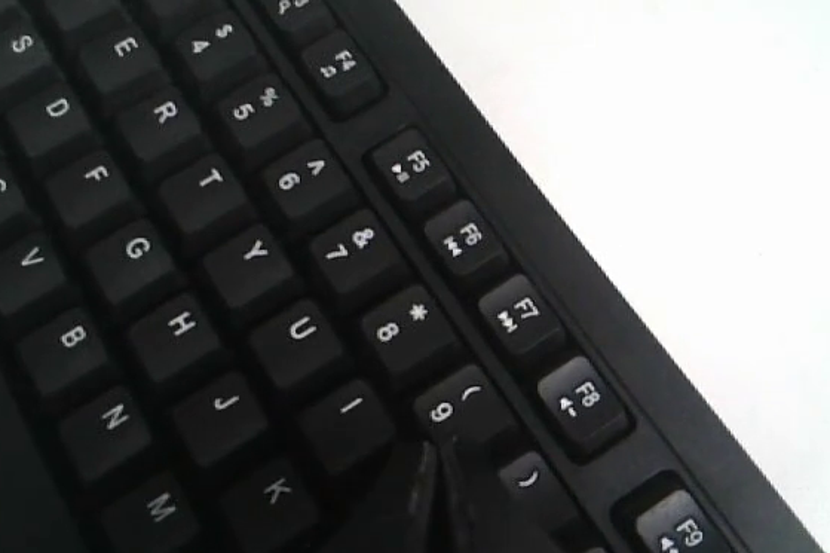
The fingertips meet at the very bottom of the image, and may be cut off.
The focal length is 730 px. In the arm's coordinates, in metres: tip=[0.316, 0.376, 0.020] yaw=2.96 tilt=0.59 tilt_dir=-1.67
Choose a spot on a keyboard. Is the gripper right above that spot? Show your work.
Keyboard: pixel (256, 256)
Where the gripper would land: (438, 531)
Offset right in the image: about -0.037 m
Offset up in the image: about 0.051 m
Image right, in the arm's axes = (cos(yaw), sin(yaw)) = (cos(2.96), sin(2.96)) = (-0.984, 0.181)
Image up, in the arm's axes = (-sin(yaw), cos(yaw)) = (-0.181, -0.984)
Move = offset right * image right + offset up * image up = -0.037 * (-0.984, 0.181) + 0.051 * (-0.181, -0.984) = (0.027, -0.057) m
New position = tip + move = (0.316, 0.376) + (0.027, -0.057) = (0.343, 0.319) m
Distance to move = sqrt(0.027^2 + (-0.057)^2) = 0.063 m
Lined up (within 0.02 m)? 0.063 >= 0.02, so no
